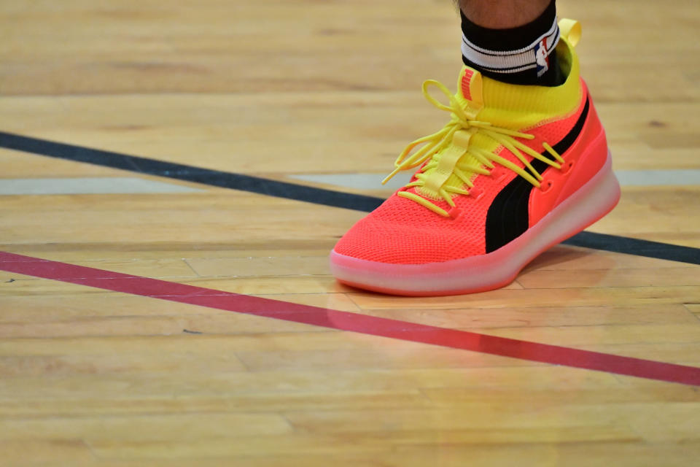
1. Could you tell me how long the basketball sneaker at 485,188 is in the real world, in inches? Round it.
Roughly 12in.
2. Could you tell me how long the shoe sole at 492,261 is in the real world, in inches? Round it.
Roughly 11in.
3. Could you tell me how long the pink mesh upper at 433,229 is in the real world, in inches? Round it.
Roughly 11in.
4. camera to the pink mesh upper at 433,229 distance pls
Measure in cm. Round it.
Approximately 147cm.
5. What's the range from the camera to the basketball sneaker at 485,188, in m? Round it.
Depth: 1.48m.
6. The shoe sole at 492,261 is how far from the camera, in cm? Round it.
It's about 147cm away.
